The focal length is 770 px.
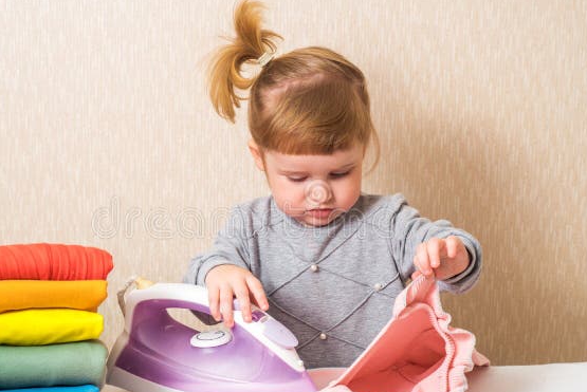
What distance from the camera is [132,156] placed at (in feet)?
4.53

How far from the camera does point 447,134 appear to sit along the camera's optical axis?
4.92 ft

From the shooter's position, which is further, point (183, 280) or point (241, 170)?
point (241, 170)

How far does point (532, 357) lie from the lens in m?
1.59

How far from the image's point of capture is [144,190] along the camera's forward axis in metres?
1.40

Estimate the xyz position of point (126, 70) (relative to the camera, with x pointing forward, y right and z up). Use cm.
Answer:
(136, -29, 22)

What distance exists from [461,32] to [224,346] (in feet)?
2.61

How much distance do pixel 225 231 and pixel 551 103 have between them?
2.32 feet

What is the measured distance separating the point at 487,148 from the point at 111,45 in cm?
73

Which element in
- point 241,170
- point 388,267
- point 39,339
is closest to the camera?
point 39,339

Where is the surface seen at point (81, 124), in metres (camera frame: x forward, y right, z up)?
(1.35, -0.37, 0.13)

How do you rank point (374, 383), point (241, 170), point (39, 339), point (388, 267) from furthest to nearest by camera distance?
1. point (241, 170)
2. point (388, 267)
3. point (374, 383)
4. point (39, 339)

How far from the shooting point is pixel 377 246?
4.00 ft

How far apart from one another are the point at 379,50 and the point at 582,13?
0.40 metres

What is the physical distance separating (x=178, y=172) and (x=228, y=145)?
0.11 m

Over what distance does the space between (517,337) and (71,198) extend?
920 millimetres

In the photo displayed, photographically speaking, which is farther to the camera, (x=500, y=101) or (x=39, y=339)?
(x=500, y=101)

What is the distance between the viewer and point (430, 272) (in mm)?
957

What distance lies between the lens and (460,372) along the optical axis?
0.93 metres

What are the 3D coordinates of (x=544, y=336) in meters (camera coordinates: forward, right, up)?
(1.59, 0.51, -0.29)

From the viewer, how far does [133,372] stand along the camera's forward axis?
1.01 meters

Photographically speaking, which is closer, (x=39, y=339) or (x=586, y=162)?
(x=39, y=339)

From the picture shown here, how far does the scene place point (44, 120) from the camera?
134 cm
